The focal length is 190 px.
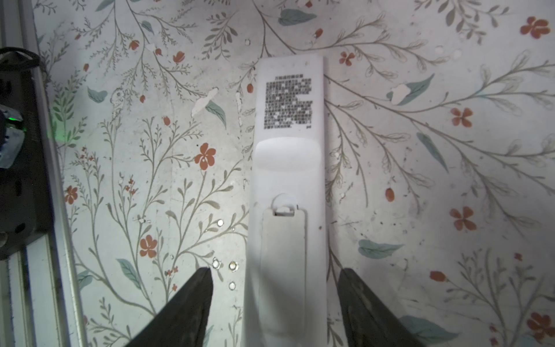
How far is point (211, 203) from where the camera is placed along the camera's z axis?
0.481 ft

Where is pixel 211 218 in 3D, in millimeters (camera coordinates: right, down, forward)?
(-48, 35, 144)

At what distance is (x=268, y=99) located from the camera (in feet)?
0.444

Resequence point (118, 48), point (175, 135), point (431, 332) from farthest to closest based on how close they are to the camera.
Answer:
point (118, 48) → point (175, 135) → point (431, 332)

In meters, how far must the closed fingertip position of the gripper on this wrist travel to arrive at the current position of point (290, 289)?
0.020

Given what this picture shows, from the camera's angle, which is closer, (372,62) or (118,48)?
(372,62)

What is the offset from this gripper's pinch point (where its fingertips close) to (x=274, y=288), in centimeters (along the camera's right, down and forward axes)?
(0.1, 1.2, 1.5)

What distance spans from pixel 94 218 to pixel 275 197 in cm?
15.9

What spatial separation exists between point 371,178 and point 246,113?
0.104 metres

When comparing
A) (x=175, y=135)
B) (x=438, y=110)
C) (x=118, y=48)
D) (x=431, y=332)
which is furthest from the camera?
(x=118, y=48)

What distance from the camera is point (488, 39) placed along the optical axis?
0.447 ft

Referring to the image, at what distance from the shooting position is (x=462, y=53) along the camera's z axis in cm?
13.7

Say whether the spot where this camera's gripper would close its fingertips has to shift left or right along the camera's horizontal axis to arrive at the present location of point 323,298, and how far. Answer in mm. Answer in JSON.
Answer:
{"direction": "right", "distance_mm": 27}

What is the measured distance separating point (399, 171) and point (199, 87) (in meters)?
0.169

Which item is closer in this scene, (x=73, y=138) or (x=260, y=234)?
(x=260, y=234)

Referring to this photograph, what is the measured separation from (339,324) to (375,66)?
0.167 m

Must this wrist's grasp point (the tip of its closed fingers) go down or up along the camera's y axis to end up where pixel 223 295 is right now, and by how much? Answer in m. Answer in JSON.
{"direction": "down", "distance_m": 0.030}

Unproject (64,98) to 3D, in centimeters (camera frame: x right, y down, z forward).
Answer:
(-21.4, -6.7, 19.6)

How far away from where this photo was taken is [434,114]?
132 millimetres

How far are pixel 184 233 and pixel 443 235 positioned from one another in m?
0.173

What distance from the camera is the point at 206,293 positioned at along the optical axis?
0.090 metres

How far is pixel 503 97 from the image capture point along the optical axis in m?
0.127

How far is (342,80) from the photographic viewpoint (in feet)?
0.488

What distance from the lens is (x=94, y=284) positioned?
0.491 feet

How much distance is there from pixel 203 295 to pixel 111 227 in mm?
125

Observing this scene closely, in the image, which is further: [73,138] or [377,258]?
[73,138]

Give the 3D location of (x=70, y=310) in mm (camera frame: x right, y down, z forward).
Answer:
(-157, 102, 148)
